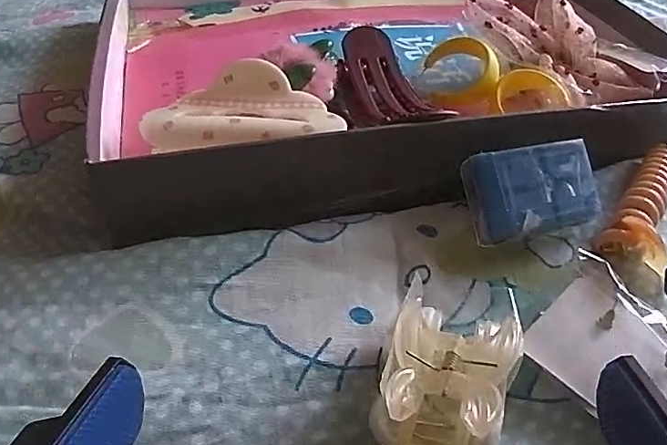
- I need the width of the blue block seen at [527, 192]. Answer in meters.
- 0.029 m
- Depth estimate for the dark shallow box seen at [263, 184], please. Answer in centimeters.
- 17.7 cm
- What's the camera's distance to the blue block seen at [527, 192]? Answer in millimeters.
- 180 mm
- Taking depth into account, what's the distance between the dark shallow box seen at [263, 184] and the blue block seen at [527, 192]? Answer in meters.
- 0.086 m
